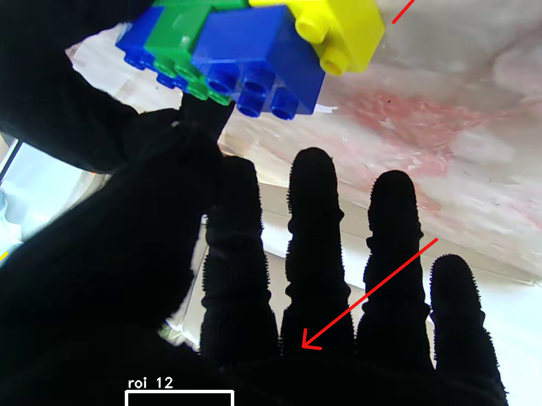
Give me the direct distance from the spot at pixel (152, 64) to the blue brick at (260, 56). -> 2.9 in
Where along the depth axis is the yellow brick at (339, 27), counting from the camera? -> 3.5 in
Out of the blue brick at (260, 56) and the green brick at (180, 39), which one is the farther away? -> The green brick
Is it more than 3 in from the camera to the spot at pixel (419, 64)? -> Yes
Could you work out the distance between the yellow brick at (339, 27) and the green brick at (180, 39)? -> 2.4 in
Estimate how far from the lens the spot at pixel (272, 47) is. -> 3.6 in
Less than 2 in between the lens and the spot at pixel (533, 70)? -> No
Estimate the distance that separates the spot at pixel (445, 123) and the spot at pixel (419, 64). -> 1.8 in
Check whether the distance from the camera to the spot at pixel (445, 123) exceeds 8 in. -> No
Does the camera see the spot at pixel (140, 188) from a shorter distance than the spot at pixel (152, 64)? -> Yes
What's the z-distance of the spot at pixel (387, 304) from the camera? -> 4.8 in
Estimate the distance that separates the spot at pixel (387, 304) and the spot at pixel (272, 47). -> 4.1 in
